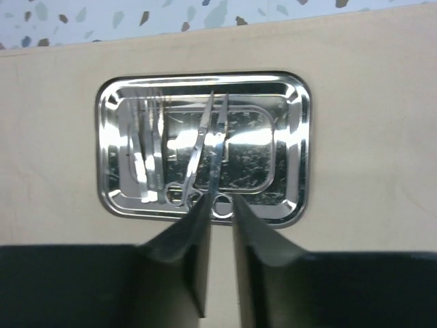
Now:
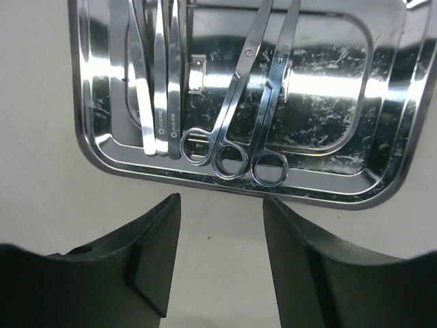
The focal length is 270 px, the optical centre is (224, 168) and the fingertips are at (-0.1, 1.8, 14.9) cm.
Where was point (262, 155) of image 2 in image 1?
[216, 197]
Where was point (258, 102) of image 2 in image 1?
[210, 162]
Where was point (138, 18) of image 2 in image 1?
[135, 119]
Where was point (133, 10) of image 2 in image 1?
[132, 115]
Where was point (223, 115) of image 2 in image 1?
[190, 172]
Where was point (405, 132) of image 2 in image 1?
[303, 173]
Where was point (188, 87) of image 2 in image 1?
[167, 156]
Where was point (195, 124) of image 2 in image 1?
[173, 179]
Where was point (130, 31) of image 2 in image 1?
[131, 127]
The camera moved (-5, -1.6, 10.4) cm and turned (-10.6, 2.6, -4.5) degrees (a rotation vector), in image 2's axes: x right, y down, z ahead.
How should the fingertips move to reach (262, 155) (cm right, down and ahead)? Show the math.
Same point in image 1: (216, 197)
Lens distortion: small
Corrected for the turn = (216, 197) rotated by (10.6, -2.6, 4.5) degrees = (203, 146)
Disparity in x = 203 - 262 = -59 px
Pixels from centre = 203 - 224 = -21 px
Depth = (focal length × move right - pixels from centre × move ahead) / disparity = (270 × (-5) - (-21) × 10.4) / (-59) = (-1350 - (-218.4)) / (-59) = -1131.6 / (-59) = 19.2 cm
Right of the camera = (x - centre x) × depth / focal length = (262 - 224) × 19.2 / 270 = 2.7 cm
Down from the camera = (y - centre y) × depth / focal length = (155 - 168) × 19.2 / 270 = -0.9 cm
Offset = (right, down, depth) - fingertips = (2.7, -0.9, 19.2) - (-0.1, 1.8, 14.9) = (2.8, -2.7, 4.3) cm
Between the fingers? no
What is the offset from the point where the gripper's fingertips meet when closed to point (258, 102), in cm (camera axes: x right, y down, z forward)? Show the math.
Same point in image 1: (210, 162)
Lens distortion: small
Corrected for the turn = (210, 162) rotated by (10.6, -2.6, 4.5) degrees = (200, 110)
Disparity in x = 200 - 258 = -58 px
Pixels from centre = 200 - 224 = -24 px
Depth = (focal length × move right - pixels from centre × move ahead) / disparity = (270 × (-5) - (-24) × 10.4) / (-58) = (-1350 - (-249.6)) / (-58) = -1100.4 / (-58) = 19.0 cm
Right of the camera = (x - centre x) × depth / focal length = (258 - 224) × 19.0 / 270 = 2.4 cm
Down from the camera = (y - centre y) × depth / focal length = (102 - 168) × 19.0 / 270 = -4.6 cm
Offset = (right, down, depth) - fingertips = (2.4, -4.6, 19.0) - (-0.1, 1.8, 14.9) = (2.5, -6.4, 4.1) cm
Between the fingers? no
